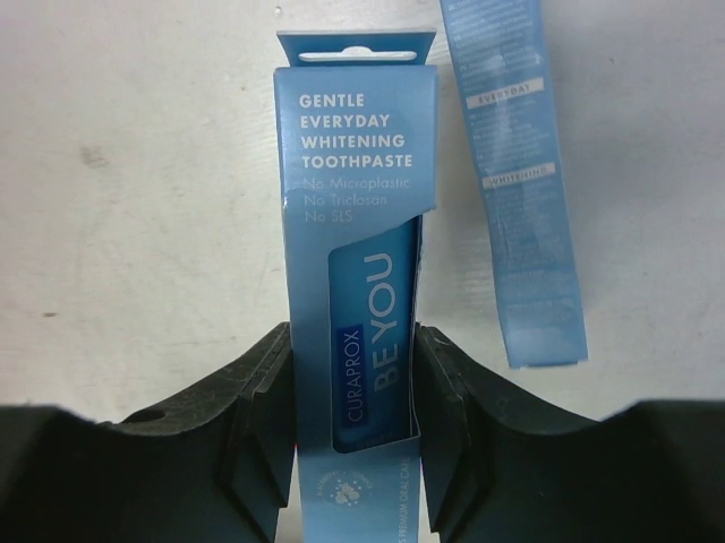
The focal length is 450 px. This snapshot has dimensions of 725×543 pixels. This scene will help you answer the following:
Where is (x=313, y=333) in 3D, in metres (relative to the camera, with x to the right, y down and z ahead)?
(-0.012, 0.016, 0.115)

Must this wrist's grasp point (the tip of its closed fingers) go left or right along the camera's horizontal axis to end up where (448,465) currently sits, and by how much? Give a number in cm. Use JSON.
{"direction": "right", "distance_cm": 1.9}

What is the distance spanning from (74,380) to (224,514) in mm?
332

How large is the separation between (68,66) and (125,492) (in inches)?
10.87

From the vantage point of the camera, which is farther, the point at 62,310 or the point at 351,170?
the point at 62,310

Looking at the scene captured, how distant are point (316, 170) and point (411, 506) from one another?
0.10m

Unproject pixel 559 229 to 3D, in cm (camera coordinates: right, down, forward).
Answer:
(7.6, -1.6, 17.0)

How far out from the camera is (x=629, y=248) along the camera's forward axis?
0.662 feet

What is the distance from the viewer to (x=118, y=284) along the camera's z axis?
287mm

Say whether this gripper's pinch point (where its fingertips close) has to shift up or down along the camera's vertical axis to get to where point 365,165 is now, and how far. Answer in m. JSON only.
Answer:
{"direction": "up", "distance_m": 0.043}

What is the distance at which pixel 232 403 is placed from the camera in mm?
80

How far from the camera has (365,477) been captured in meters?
0.13

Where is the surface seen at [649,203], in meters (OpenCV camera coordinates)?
(0.127, -0.029, 0.193)

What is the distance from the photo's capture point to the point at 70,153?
261 mm

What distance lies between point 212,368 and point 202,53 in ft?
0.61

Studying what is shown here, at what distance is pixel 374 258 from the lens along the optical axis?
0.11 m

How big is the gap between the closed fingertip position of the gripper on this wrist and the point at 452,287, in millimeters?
96

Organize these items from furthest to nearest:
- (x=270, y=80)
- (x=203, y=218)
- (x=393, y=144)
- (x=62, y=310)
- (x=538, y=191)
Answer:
(x=62, y=310) → (x=203, y=218) → (x=270, y=80) → (x=538, y=191) → (x=393, y=144)

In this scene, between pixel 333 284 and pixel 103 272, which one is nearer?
pixel 333 284

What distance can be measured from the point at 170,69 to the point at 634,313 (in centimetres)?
26.1

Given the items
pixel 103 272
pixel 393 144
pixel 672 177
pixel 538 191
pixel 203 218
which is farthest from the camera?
pixel 103 272

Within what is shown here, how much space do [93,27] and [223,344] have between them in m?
0.19

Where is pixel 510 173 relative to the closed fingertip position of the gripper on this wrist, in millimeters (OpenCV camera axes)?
(59, -55, 18)

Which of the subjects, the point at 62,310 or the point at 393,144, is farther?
the point at 62,310

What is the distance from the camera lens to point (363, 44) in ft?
0.33

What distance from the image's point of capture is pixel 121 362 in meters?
0.31

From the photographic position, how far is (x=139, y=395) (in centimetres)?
31.9
